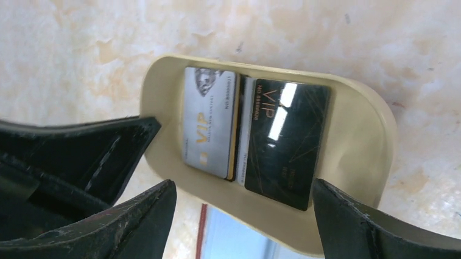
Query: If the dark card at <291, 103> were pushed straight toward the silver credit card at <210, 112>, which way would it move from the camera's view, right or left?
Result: left
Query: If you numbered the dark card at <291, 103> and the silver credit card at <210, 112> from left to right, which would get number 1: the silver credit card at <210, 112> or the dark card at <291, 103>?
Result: the silver credit card
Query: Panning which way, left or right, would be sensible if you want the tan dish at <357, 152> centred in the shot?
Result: right
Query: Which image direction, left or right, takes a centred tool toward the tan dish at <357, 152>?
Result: right
